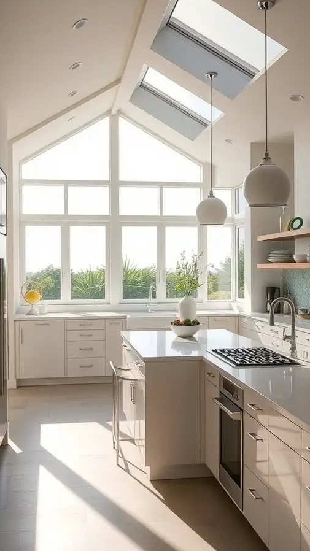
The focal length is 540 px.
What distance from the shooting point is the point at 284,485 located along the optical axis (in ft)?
7.28

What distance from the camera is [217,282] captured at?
775 centimetres

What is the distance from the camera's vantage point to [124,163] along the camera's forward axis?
7589mm

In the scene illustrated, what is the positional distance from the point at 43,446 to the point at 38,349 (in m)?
2.40

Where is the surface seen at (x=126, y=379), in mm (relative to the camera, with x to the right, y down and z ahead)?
(-198, 730, 3775)

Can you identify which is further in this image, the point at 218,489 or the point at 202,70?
the point at 202,70

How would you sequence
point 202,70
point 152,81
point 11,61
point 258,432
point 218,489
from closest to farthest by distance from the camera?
point 258,432 < point 218,489 < point 11,61 < point 202,70 < point 152,81

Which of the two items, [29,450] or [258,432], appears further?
[29,450]

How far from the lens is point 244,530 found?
2914 mm

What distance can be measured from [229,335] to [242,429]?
1848 millimetres

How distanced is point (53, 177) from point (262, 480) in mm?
5721

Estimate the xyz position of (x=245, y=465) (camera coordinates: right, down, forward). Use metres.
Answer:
(0.46, 0.96, 2.71)

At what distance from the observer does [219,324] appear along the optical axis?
6.90 meters

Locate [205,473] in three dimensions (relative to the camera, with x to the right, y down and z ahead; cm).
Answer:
(35, 137, 371)

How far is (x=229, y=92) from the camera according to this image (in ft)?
17.6

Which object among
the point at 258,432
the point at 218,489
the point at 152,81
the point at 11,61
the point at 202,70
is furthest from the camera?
the point at 152,81

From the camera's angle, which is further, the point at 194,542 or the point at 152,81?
the point at 152,81

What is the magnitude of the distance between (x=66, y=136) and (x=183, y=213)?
6.37 ft

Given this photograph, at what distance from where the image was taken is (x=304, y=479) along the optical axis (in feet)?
6.65

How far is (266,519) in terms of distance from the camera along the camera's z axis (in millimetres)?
2426

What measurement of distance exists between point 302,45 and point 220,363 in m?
2.55

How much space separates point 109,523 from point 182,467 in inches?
31.2

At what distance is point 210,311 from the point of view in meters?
7.39
